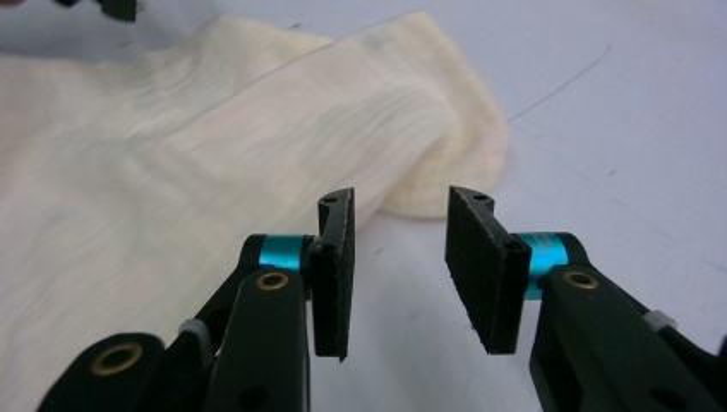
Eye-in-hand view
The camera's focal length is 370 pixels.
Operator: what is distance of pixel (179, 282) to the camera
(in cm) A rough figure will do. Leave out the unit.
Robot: 17
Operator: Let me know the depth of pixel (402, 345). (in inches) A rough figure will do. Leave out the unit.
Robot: 6
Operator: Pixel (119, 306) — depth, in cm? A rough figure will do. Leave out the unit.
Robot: 17
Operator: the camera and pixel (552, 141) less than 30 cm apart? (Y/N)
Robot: Y.
